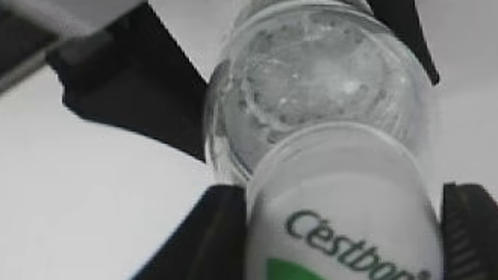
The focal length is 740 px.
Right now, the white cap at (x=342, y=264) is 0.5 inches from the gripper tips.
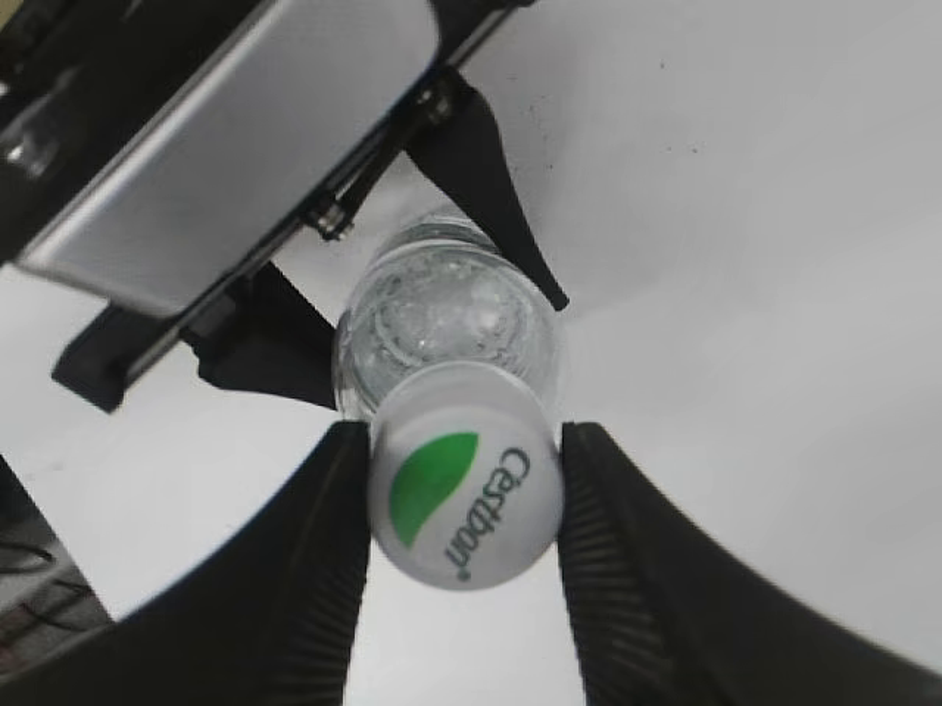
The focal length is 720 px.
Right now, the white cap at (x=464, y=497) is 0.5 inches from the gripper tips.
